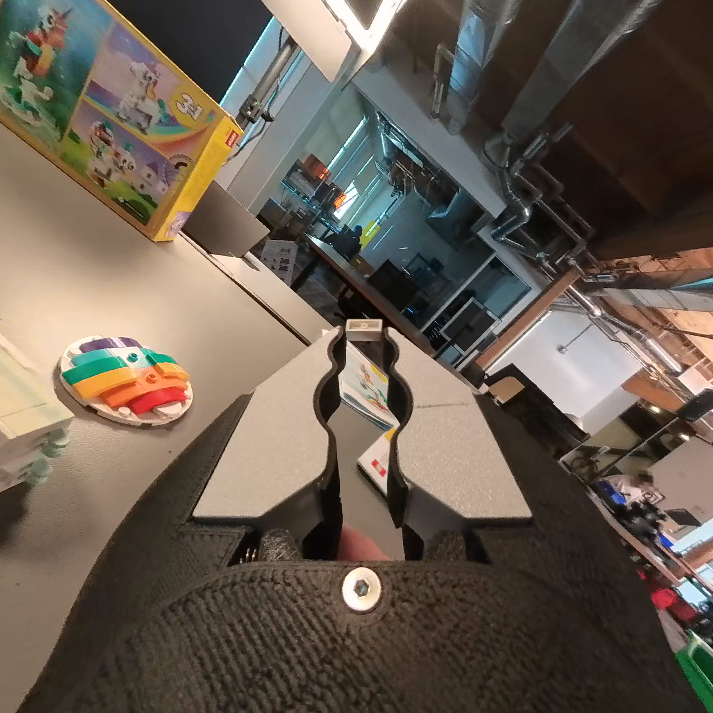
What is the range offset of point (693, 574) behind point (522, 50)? approximately 40.8 inches
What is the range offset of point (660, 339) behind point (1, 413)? approximately 187.2 inches
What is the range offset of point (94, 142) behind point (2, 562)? approximately 8.4 inches
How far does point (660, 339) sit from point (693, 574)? approximately 123.3 inches
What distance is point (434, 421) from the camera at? approximately 3.4 inches
